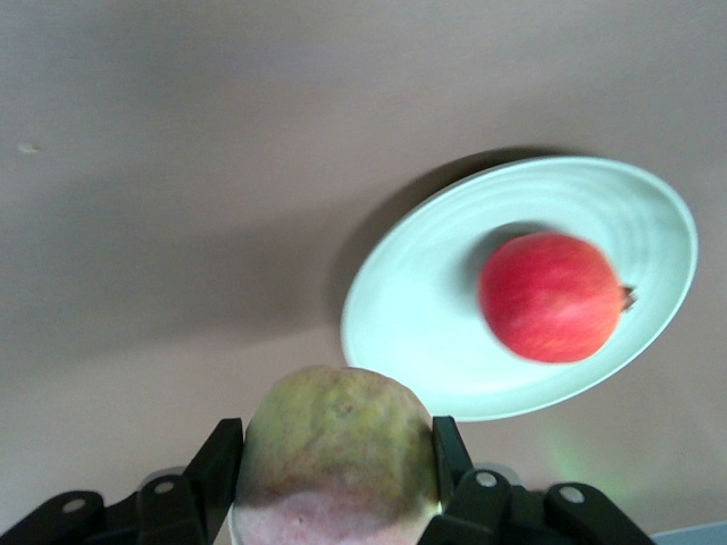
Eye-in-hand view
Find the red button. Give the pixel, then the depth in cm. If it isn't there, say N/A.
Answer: N/A
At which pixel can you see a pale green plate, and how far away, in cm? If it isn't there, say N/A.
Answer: 409,329, 31 cm
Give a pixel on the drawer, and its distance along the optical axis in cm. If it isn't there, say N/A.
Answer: N/A
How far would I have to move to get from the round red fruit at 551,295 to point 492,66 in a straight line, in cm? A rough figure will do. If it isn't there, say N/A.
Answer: 12 cm
